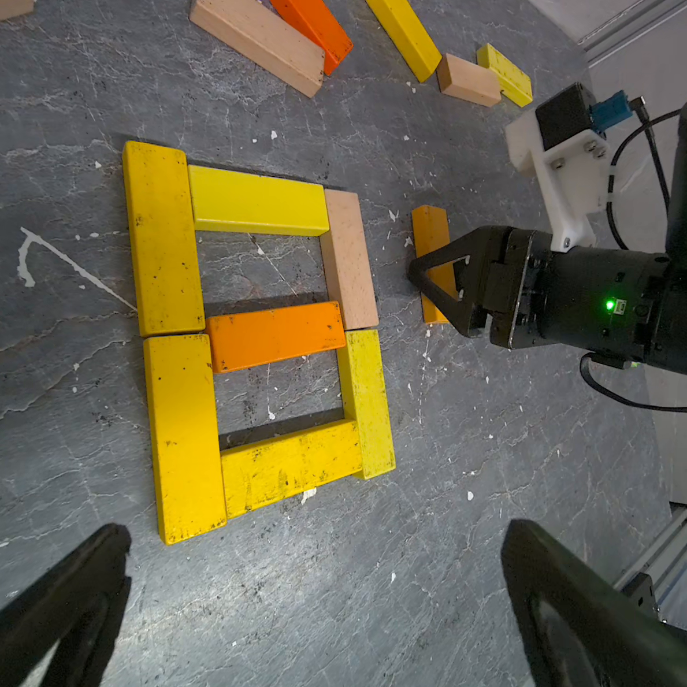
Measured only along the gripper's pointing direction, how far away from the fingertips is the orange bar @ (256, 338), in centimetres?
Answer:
12.7 centimetres in the pointing direction.
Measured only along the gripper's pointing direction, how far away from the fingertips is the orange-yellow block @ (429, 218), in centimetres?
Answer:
25.9 centimetres in the pointing direction.
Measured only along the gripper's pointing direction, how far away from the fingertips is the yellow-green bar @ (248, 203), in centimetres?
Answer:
16.6 centimetres in the pointing direction.
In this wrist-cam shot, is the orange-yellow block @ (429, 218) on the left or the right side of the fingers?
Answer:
Confirmed: right.
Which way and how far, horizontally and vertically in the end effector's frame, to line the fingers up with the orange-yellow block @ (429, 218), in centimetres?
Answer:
It's 9.2 centimetres to the right and 2.3 centimetres up in the gripper's frame.
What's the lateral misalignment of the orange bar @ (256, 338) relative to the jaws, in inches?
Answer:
1.3 inches to the left, approximately.
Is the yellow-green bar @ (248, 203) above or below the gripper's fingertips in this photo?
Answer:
The yellow-green bar @ (248, 203) appears above the gripper's fingertips in the photo.
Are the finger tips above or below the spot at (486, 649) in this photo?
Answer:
In the photo, the finger tips are above the spot at (486, 649).
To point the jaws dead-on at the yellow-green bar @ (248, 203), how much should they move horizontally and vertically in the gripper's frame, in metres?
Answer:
To center the yellow-green bar @ (248, 203) on the tool axis, the gripper moves 0.039 metres to the left and 0.049 metres up.
